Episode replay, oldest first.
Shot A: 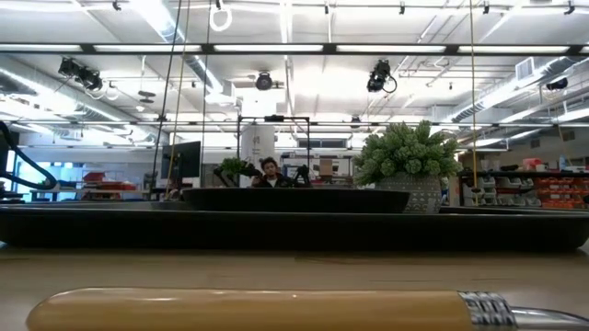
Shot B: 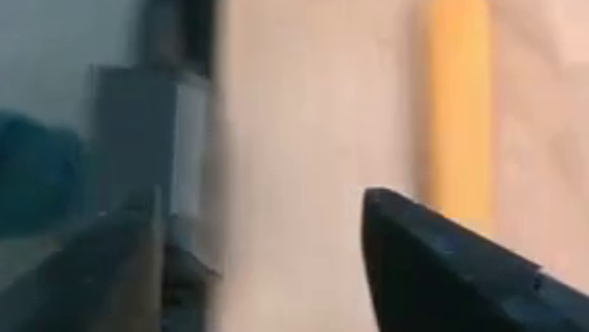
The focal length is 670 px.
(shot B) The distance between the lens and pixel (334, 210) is 196 mm.
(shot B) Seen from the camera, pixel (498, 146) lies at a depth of 203 mm.
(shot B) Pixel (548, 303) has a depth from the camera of 74 mm.
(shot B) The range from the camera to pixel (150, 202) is 98 mm.
